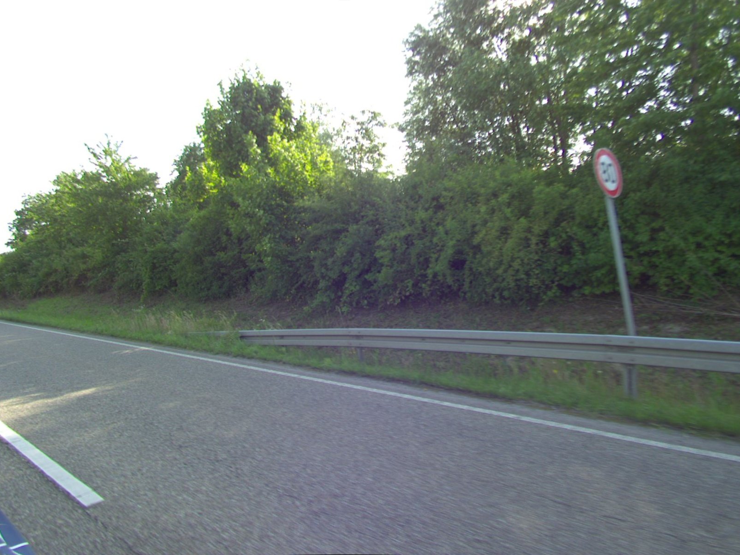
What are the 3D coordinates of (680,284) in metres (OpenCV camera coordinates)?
(5.74, 0.12, 8.84)

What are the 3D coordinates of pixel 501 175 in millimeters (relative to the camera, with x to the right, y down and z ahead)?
(2979, -2258, 10657)

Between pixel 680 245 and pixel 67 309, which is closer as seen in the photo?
pixel 680 245

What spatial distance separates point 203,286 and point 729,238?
15.9 meters

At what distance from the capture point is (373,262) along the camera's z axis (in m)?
12.4

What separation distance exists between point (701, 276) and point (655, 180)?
2013 millimetres

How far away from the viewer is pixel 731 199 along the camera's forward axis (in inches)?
325

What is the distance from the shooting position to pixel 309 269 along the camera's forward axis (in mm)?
13370

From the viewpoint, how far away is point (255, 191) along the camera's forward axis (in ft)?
45.4

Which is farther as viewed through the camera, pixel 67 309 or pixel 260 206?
pixel 67 309

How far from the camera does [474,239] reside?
1026 centimetres

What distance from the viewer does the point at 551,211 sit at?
31.1 feet

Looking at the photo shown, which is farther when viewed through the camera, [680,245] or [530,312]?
[530,312]

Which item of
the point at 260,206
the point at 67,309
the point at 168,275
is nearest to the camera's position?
the point at 260,206

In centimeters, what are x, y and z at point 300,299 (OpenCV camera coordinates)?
(-222, 67, 1455)

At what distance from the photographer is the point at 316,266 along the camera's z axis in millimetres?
13231

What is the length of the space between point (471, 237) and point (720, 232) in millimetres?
4421

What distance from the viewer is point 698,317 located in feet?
26.5

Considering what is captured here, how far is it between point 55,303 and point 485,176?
2643cm

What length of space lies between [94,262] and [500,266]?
75.0ft

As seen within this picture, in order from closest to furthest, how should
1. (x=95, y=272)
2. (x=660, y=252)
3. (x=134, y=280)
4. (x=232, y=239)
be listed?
1. (x=660, y=252)
2. (x=232, y=239)
3. (x=134, y=280)
4. (x=95, y=272)

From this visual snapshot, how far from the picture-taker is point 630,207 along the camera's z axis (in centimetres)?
966

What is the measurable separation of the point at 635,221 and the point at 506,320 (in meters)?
3.00
